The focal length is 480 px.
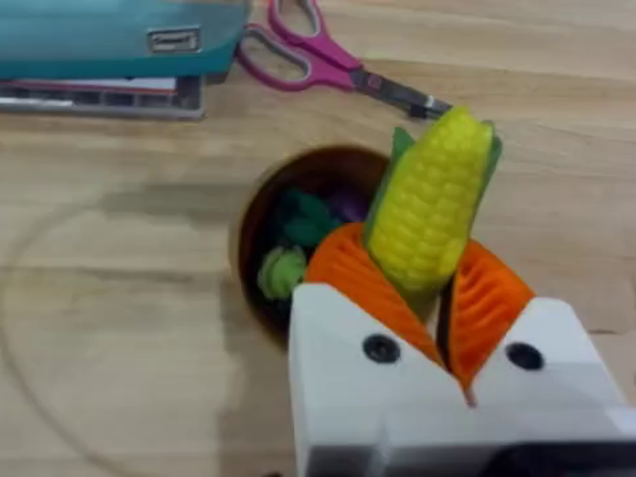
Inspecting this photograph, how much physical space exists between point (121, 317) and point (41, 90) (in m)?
0.189

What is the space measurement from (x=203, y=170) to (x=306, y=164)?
4.41 inches

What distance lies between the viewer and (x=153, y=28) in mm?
317

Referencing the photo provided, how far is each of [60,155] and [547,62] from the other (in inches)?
18.27

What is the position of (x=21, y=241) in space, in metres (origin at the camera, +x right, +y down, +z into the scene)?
(-0.231, 0.003, 0.359)

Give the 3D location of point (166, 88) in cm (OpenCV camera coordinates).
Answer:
(-12.0, -11.9, 37.4)

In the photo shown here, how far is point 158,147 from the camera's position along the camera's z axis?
0.396 metres

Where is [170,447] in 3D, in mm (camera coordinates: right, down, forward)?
(-112, 158, 356)

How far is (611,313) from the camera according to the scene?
46.0 centimetres

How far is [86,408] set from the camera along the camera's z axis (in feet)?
1.140

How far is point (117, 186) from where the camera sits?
1.257ft

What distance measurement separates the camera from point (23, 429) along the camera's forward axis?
13.21 inches

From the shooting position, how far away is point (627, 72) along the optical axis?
51.6 cm

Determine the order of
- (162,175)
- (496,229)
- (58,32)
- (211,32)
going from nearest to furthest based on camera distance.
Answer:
(58,32)
(211,32)
(162,175)
(496,229)

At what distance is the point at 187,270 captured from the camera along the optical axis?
383 mm

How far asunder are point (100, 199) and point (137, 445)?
19.3 centimetres

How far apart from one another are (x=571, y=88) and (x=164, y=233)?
0.416m

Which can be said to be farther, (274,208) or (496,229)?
(496,229)

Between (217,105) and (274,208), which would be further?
(217,105)

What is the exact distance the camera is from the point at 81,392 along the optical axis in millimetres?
349

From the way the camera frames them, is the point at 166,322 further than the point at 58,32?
Yes

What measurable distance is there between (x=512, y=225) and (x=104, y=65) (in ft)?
1.213

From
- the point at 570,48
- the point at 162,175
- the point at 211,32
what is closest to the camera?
the point at 211,32
